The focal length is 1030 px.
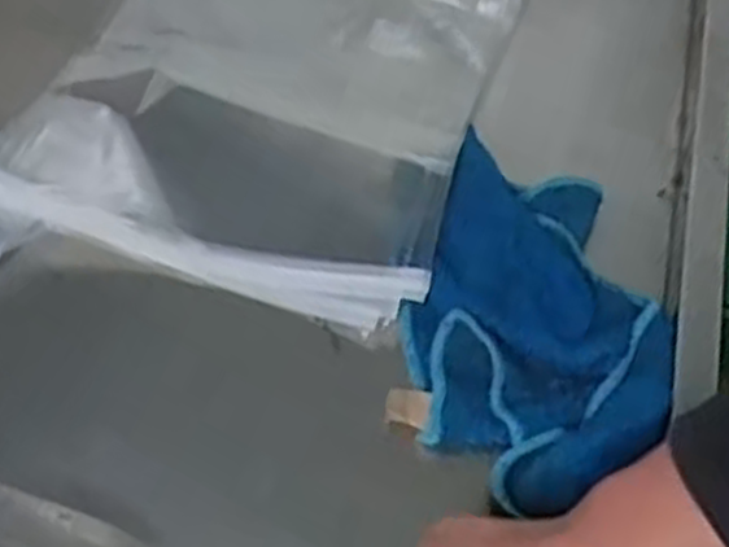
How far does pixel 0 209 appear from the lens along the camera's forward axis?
22.45 inches

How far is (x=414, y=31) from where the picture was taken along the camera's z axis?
69.6 centimetres

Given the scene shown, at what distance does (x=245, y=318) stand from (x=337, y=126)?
13.8 centimetres

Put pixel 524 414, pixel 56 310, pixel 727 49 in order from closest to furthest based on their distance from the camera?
pixel 524 414, pixel 56 310, pixel 727 49

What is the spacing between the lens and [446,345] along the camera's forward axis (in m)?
0.53

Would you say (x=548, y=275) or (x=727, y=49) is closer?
(x=548, y=275)

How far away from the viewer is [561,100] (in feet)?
2.15

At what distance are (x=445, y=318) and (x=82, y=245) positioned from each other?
20.5 cm

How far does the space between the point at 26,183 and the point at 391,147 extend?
0.21m

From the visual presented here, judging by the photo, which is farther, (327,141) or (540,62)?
(540,62)

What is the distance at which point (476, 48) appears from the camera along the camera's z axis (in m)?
0.68

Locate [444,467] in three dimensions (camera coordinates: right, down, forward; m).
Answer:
(0.040, 0.096, 0.520)

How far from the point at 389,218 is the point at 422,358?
0.263ft

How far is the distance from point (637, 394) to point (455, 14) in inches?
12.70

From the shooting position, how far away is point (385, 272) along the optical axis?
0.56 metres

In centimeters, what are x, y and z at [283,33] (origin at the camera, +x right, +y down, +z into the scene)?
(-5.5, -16.2, 68.9)

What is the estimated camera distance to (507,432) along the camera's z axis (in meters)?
0.51

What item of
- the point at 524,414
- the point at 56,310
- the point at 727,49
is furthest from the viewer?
the point at 727,49

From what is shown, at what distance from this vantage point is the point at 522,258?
55.3 cm

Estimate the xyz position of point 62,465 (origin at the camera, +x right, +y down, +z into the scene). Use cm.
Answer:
(-14.8, 9.4, 51.1)

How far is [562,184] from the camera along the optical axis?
0.59 m

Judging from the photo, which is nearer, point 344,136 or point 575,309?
point 575,309

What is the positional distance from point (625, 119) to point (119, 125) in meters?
0.32
